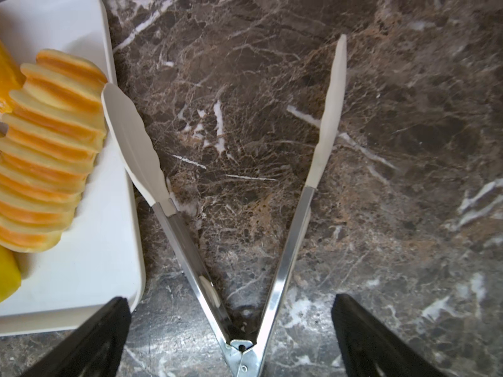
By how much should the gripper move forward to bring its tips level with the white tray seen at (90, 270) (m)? 0.073 m
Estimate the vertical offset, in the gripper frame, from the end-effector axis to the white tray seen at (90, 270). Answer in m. Down: 0.056 m
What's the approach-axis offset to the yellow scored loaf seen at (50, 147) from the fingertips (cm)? 8.7 cm
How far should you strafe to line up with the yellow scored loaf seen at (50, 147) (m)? Left: 0.128 m
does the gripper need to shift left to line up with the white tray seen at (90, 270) Yes
